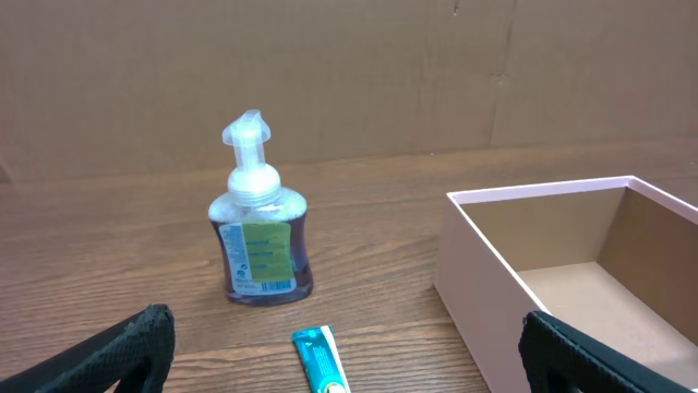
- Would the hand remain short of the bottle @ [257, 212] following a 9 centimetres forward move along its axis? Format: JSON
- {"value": true}
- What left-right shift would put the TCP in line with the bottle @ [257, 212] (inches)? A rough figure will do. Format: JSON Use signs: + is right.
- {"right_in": -3}
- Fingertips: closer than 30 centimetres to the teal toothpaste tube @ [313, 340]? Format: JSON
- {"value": true}
